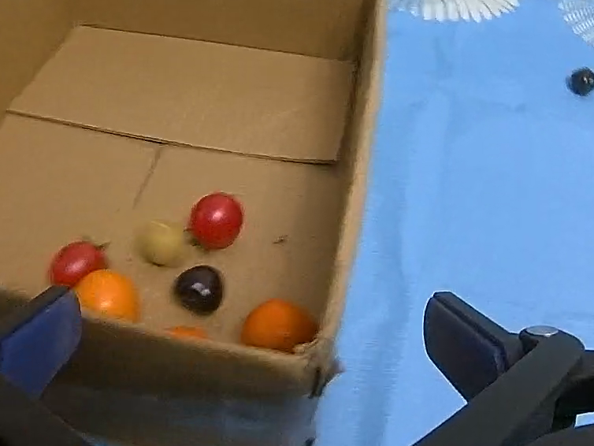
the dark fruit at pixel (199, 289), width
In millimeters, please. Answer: 27
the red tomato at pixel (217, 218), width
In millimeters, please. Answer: 32
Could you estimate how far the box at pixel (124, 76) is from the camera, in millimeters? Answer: 482
